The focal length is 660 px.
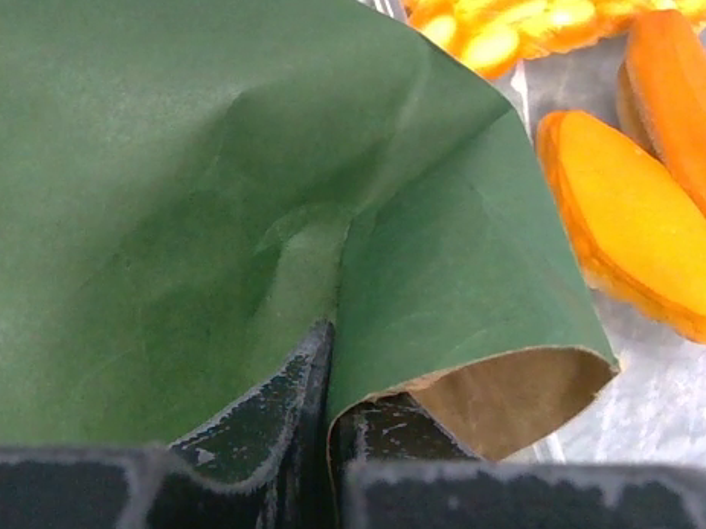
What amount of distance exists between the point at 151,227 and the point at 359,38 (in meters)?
0.078

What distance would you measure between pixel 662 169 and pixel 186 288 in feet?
0.823

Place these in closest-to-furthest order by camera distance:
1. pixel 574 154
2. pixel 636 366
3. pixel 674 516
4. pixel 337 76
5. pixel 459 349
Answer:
1. pixel 674 516
2. pixel 459 349
3. pixel 337 76
4. pixel 574 154
5. pixel 636 366

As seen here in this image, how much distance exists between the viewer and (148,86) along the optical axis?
17.2 centimetres

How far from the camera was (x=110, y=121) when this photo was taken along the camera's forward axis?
0.580 feet

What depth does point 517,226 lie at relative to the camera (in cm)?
12.5

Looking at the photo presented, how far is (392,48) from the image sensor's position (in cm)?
15.9

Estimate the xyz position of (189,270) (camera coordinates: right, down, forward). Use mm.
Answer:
(-47, 2, 193)

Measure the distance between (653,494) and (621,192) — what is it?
31.0cm

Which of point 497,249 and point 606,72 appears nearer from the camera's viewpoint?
point 497,249

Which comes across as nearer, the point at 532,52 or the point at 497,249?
the point at 497,249

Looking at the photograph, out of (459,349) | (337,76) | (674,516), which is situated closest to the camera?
(674,516)

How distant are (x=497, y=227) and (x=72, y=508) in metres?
0.101

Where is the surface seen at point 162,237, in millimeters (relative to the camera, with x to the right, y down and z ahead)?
(-54, -8, 189)

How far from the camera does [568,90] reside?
0.371 meters

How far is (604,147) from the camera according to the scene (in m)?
0.326

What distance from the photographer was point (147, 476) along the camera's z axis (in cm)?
3.5

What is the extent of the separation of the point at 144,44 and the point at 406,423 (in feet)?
0.425

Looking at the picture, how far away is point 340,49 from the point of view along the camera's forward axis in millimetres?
161

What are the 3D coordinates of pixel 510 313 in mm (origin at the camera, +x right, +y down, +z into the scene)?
(26, 8, 106)

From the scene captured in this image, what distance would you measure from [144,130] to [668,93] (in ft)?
0.874

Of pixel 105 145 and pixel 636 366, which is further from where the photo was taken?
pixel 636 366

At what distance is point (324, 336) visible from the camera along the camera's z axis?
13.3 centimetres
